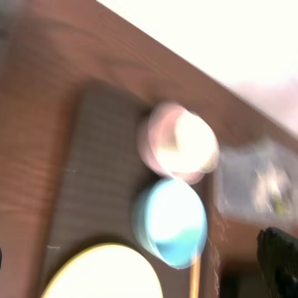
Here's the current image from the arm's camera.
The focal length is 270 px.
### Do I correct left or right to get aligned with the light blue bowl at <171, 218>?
right

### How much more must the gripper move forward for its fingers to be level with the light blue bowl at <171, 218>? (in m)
0.266 m

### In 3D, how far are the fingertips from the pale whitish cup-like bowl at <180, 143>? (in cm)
28.5 cm

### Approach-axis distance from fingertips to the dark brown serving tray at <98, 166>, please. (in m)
0.255 m

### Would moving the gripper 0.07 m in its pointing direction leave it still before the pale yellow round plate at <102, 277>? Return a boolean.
true

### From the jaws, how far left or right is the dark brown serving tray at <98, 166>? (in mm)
35 mm to the left

